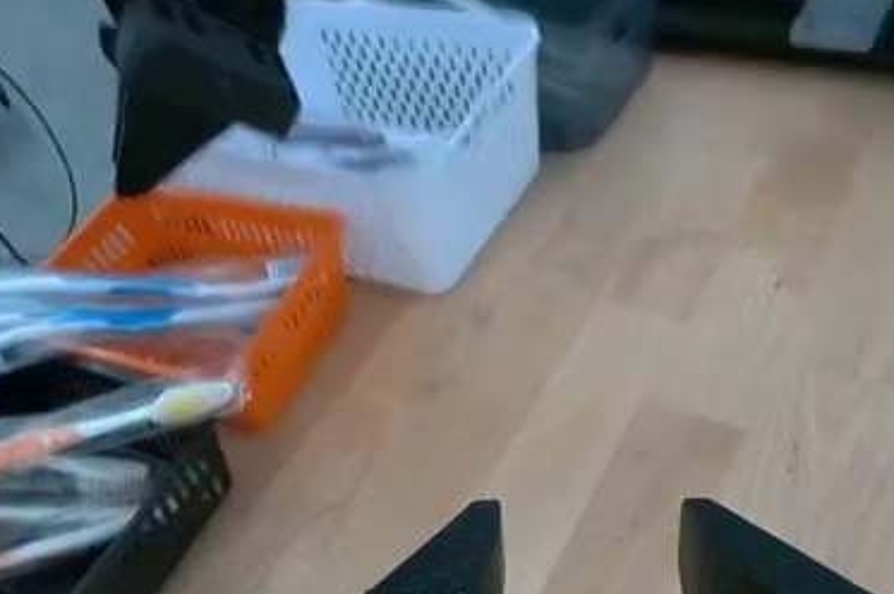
the on-screen vertical direction for getting the orange bin seen at (164, 228) to the toothbrush seen at (185, 405) is down
The correct sideways move for the gripper to line up with the orange bin seen at (164, 228) is to the left.
From the toothbrush seen at (185, 405), the jaws are off to the right as seen in the photo.
